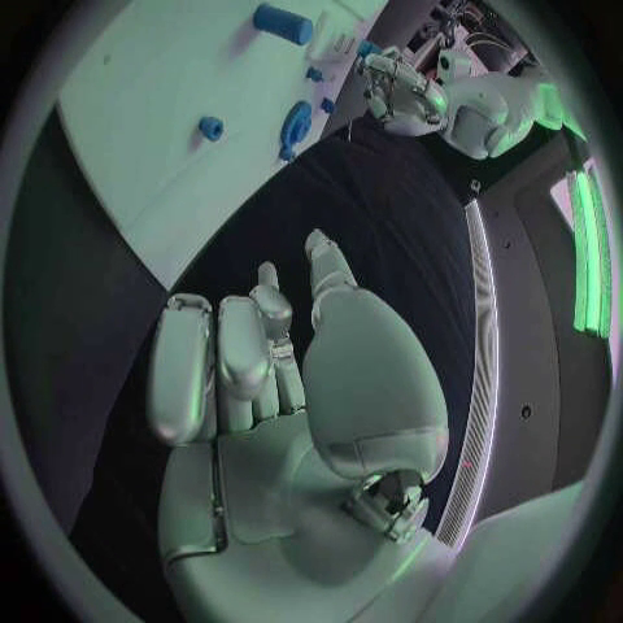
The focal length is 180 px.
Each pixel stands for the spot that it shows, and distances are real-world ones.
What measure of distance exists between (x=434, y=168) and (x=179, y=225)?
2585 millimetres

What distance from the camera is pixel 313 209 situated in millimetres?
698

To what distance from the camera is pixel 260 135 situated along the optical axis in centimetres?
16.2

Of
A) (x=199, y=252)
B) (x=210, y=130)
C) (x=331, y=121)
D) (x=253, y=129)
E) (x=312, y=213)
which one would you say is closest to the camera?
(x=210, y=130)

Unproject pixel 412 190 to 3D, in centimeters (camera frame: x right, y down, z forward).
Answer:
(82.8, -76.5, 110.4)

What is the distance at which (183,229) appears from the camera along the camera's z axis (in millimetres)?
146

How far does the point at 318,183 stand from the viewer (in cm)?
74.0

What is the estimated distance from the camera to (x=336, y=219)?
0.738 metres

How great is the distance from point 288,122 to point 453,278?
4.920ft

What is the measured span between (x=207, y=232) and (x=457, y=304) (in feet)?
5.094

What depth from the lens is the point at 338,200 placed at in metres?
0.765

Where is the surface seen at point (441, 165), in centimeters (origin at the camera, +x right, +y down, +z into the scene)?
(186.7, -161.6, 165.3)

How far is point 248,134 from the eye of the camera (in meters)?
0.143

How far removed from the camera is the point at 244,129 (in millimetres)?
132

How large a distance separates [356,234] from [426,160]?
180.6cm

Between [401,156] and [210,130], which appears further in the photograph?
[401,156]

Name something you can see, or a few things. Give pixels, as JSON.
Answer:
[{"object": "peg", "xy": [210, 129]}]
